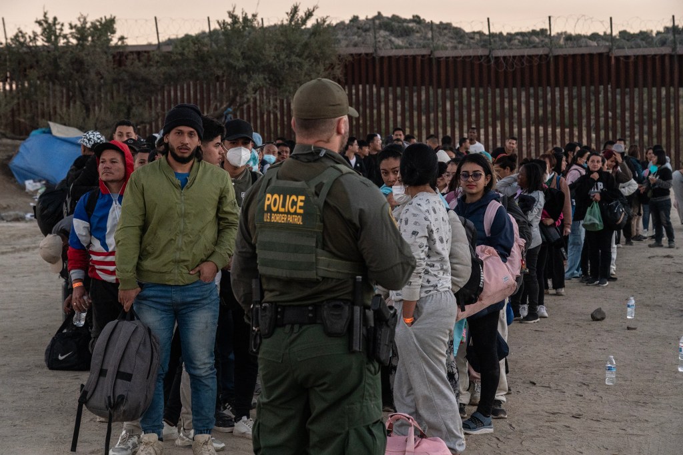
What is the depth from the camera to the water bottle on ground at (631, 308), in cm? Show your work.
Edges: (631, 296), (630, 319)
Real size parallel to the image plane ≈ 25.8 cm
Apparent size = √((631 - 630)² + (319 - 296)²) = 23 px
Focal length ≈ 830 px
Depth = focal length · real size / apparent size = 830 · 25.8 / 23 = 931.0 cm
